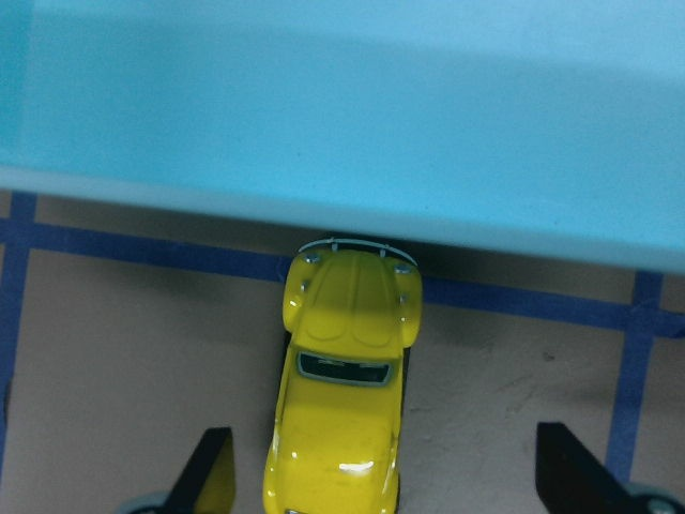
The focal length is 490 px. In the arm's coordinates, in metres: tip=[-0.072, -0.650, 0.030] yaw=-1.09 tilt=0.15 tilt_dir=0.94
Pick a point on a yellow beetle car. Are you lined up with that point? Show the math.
Yellow beetle car: pixel (353, 289)
Where the gripper would land: (382, 439)
Error right in the image: about -0.009 m
Error up in the image: about 0.048 m
Image right, in the arm's axes = (cos(yaw), sin(yaw)) = (cos(-1.09), sin(-1.09)) = (0.462, -0.887)
Image up, in the arm's axes = (-sin(yaw), cos(yaw)) = (0.887, 0.462)
Move = error right * image right + error up * image up = -0.009 * (0.462, -0.887) + 0.048 * (0.887, 0.462) = (0.038, 0.030) m
New position = tip + move = (-0.072, -0.650) + (0.038, 0.030) = (-0.034, -0.620) m
Distance to move = sqrt(0.038^2 + 0.030^2) = 0.048 m
Lined up (within 0.02 m)? 0.048 >= 0.02, so no
